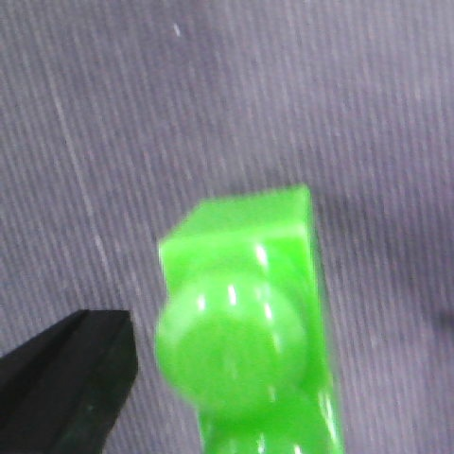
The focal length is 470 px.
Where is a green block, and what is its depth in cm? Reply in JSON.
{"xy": [249, 322], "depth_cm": 7.2}
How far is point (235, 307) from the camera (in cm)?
7.2
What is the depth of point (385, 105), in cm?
11.0
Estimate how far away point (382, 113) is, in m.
0.11
